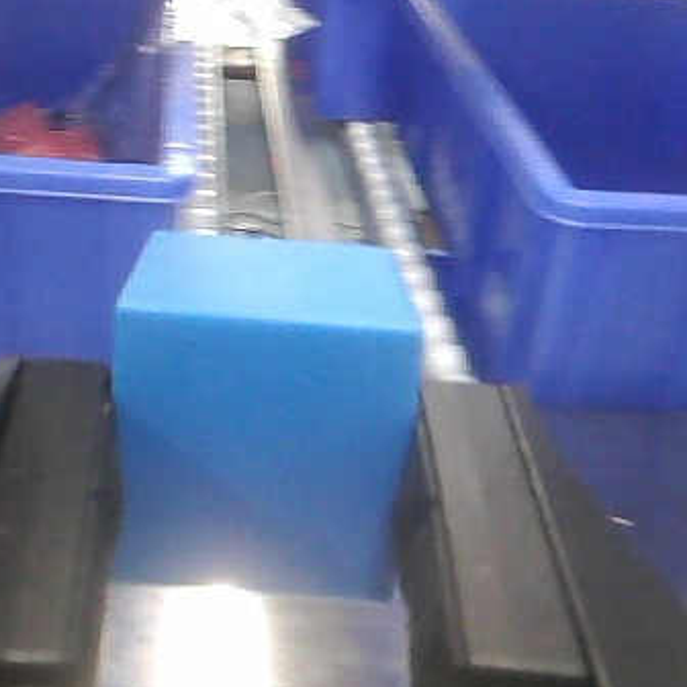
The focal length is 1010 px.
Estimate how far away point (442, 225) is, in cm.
81.7
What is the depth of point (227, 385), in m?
0.113
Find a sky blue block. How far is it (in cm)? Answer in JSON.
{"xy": [268, 354], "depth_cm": 11.1}
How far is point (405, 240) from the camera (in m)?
0.838
